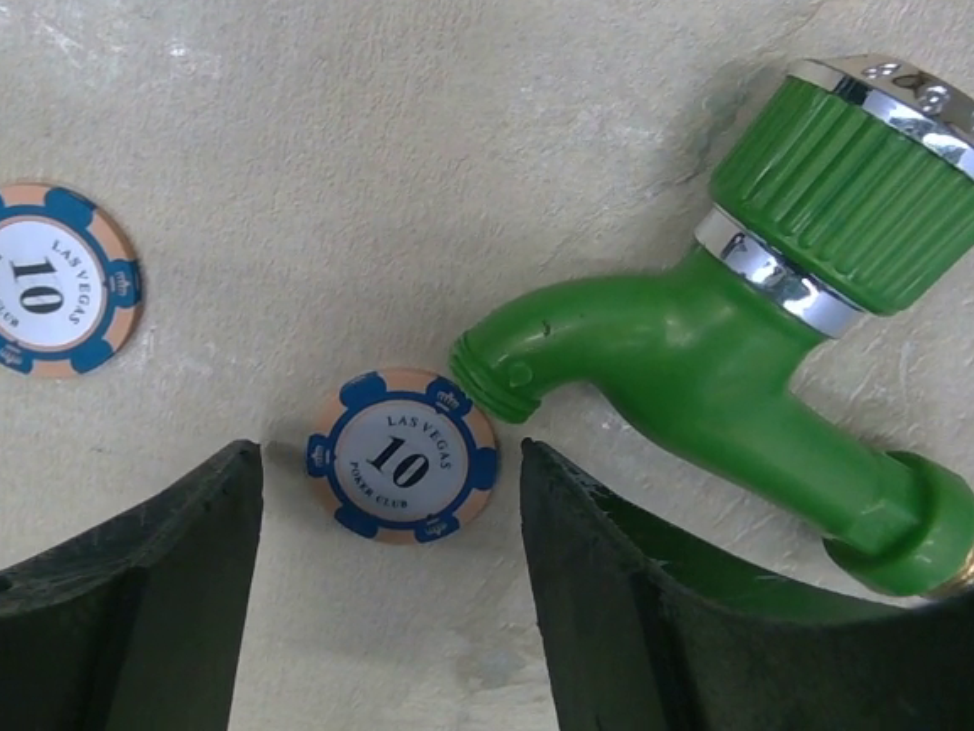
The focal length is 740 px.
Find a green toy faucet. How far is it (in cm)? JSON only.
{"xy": [866, 178], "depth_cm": 10.3}
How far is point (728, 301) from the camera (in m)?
0.12
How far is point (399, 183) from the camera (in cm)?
14.1
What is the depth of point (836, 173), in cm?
10.5
